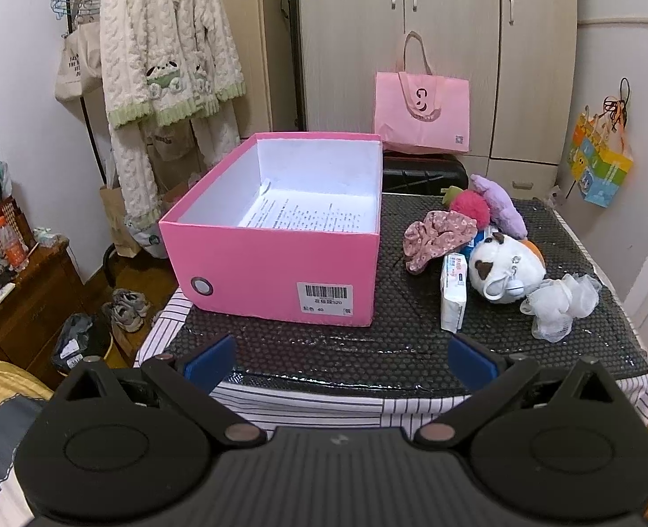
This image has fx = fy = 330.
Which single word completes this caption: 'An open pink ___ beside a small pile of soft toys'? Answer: Box
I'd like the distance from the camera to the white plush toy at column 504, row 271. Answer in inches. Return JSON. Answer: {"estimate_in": 11.8}
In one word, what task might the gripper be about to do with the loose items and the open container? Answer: Packing
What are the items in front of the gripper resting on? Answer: They are on a table covered with a black bubbly sheet over a striped cloth.
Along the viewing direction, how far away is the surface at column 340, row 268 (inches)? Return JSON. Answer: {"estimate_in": 10.9}
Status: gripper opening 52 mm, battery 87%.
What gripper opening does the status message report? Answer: 52 mm
